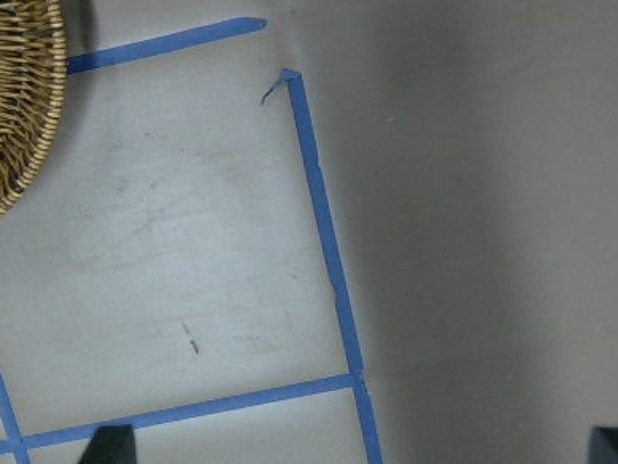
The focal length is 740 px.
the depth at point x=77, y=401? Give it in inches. Around 19.8 inches
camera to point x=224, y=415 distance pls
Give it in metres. Around 0.506 metres
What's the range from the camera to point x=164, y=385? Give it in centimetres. Around 50.0 centimetres
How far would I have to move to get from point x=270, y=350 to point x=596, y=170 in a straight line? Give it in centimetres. Around 23.5 centimetres
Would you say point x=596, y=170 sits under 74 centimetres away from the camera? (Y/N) Y
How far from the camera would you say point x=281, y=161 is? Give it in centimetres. Around 45.6 centimetres
